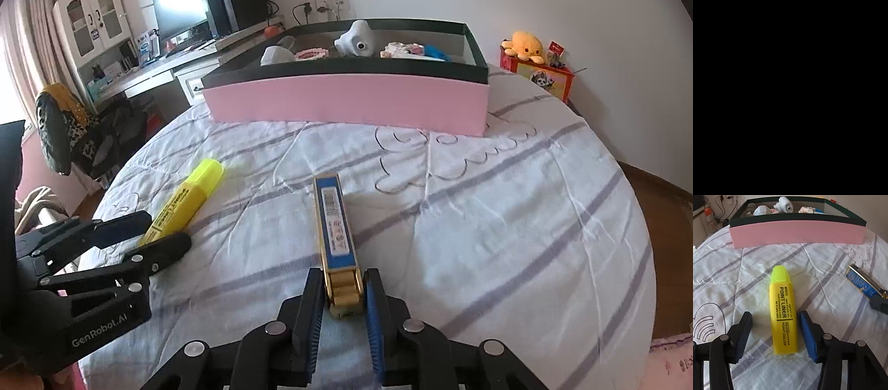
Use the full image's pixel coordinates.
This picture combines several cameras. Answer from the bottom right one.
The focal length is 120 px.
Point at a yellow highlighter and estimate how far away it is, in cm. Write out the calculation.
Pixel: (783, 309)
Endpoints: (769, 311), (795, 308)
Span in pixels = √((795 - 769)² + (311 - 308)²) = 26 px
Actual span ≈ 2.3 cm
Distance = focal length · actual span / span in pixels = 120 · 2.3 / 26 = 10.6 cm
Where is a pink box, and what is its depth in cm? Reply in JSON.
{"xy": [796, 233], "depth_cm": 19.7}
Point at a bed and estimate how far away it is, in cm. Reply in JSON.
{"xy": [715, 276], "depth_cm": 16.1}
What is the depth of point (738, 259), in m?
0.18
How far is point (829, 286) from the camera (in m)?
0.14
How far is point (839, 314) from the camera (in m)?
0.11
